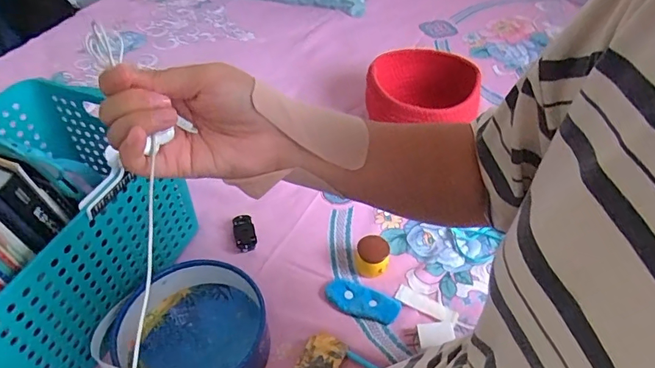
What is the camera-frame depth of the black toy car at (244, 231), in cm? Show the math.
Edges: (240, 215), (248, 251)
Physical size parallel to the image plane ≈ 5.8 cm
Apparent size = √((248 − 240)² + (251 − 215)²) = 37 px
Focal length ≈ 460 px
Distance = focal length × physical size / apparent size = 460 × 5.8 / 37 = 72.1 cm
